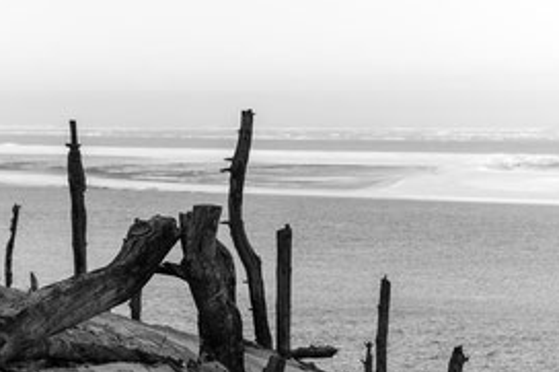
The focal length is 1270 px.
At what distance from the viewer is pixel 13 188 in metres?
67.1

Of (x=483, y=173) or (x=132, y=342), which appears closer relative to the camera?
(x=132, y=342)

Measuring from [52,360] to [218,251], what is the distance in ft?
9.02

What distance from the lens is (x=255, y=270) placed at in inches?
743

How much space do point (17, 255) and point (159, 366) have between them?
2848cm

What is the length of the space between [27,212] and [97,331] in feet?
137

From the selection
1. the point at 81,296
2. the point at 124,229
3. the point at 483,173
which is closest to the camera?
the point at 81,296

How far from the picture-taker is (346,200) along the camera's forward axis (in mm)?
60215

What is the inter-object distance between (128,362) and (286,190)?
53.8 m

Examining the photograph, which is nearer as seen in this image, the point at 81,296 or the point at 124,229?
the point at 81,296

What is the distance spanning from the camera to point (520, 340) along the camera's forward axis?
28721 millimetres

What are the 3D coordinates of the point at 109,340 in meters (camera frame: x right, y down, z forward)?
(-1.83, 1.66, 13.58)

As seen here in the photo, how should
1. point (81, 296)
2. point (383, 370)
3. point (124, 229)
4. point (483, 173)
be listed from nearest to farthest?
point (81, 296)
point (383, 370)
point (124, 229)
point (483, 173)

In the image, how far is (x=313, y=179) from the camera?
73630 mm

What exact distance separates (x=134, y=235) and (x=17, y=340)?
200cm

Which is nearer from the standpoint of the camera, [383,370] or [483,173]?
[383,370]

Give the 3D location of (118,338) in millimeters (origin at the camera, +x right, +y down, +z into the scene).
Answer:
(-1758, 1658, 13744)

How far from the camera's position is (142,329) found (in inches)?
586

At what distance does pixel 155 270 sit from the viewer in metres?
13.3

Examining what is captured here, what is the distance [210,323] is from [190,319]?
1603cm

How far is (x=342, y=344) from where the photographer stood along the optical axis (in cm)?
2832

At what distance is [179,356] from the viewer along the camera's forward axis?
46.2ft

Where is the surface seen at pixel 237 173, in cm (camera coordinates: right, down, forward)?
(-65, -19, 1958)
